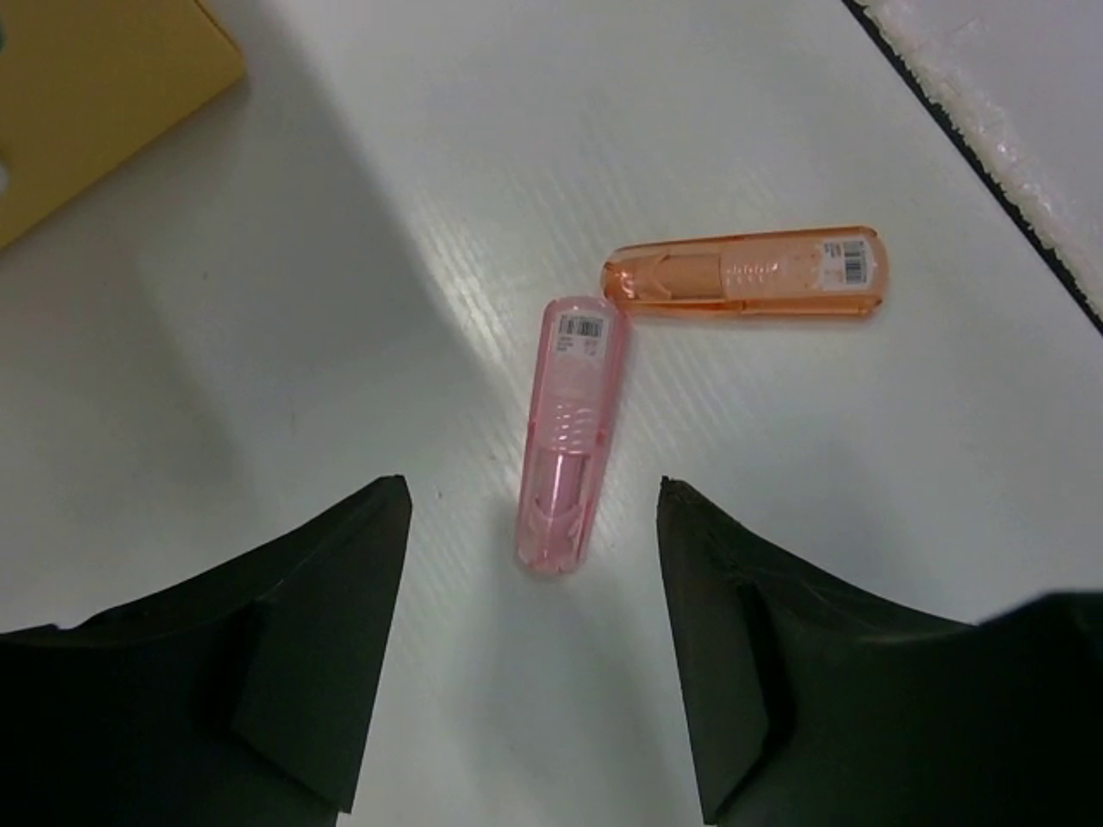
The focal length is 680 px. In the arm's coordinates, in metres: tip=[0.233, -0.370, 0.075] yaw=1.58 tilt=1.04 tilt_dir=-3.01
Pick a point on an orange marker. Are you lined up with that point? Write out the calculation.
Orange marker: pixel (745, 273)
Spot straight below the gripper: (574, 504)
Offset right in the image ≈ 0.054 m
Offset up in the image ≈ 0.070 m
Image right, in the arm's axes = (cos(yaw), sin(yaw)) = (cos(1.58), sin(1.58)) = (-0.009, 1.000)
Image up, in the arm's axes = (-sin(yaw), cos(yaw)) = (-1.000, -0.009)
Move = offset right × image right + offset up × image up = 0.054 × (-0.009, 1.000) + 0.070 × (-1.000, -0.009) = (-0.070, 0.053) m
New position = tip + move = (0.233, -0.370) + (-0.070, 0.053) = (0.163, -0.317) m
Distance to move = √((-0.070)² + 0.053²) = 0.088 m
Lined up (within 0.02 m)? 0.088 ≥ 0.02, so no
